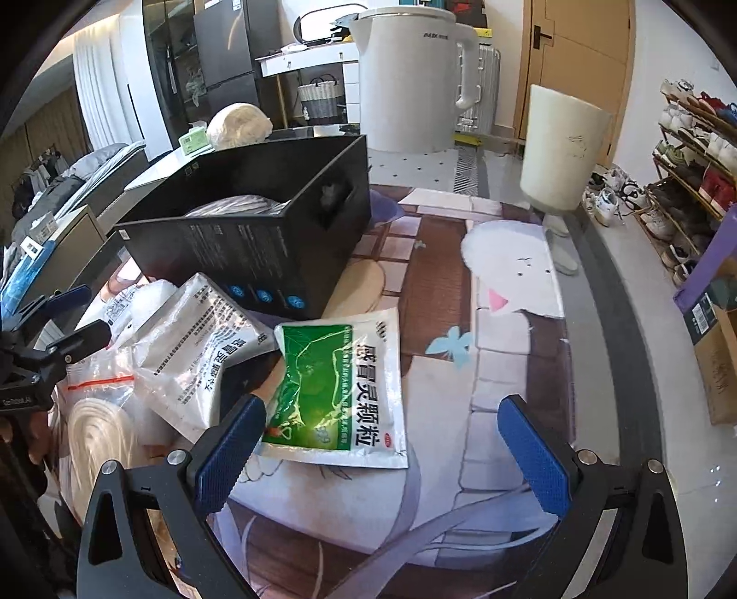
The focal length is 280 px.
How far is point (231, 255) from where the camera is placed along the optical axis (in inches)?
5.18

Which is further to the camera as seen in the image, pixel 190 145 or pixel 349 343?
pixel 190 145

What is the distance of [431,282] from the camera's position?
0.182 meters

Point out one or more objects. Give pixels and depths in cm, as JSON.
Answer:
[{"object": "large white kettle-shaped container", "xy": [405, 79], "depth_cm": 25.9}, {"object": "green medicine pouch", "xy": [336, 392], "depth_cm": 13.0}, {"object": "white bin", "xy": [564, 148], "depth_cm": 18.1}, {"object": "silver pouch", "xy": [202, 346], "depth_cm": 12.3}]

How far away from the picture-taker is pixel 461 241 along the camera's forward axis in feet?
0.687

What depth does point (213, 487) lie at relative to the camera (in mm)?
61

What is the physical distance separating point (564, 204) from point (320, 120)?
2.115 meters

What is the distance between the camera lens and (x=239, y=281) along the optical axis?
149 mm

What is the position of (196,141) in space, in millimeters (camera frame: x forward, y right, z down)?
(819, -780, -746)

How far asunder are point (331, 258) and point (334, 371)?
0.229 feet

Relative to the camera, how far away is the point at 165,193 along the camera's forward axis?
0.178 meters

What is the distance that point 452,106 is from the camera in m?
0.308

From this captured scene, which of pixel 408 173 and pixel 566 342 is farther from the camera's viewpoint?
pixel 408 173

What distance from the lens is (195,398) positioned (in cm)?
10.5

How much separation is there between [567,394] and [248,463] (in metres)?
0.172

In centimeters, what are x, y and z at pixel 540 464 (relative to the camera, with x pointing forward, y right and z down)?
(7.0, 5.0, 4.6)

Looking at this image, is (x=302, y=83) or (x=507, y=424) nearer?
(x=507, y=424)

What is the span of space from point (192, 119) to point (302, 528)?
120.51 inches
